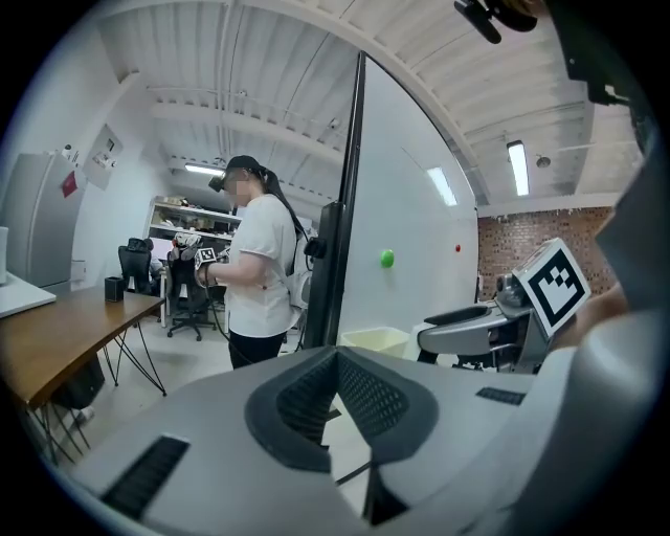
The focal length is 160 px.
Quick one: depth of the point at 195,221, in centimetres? 286.9 cm
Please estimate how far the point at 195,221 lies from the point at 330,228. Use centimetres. 433.0 cm
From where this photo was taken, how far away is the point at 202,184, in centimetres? 298.3 cm
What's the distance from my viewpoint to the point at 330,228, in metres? 0.211 m
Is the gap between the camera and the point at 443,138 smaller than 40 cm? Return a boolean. false
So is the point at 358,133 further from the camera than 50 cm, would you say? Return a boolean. false
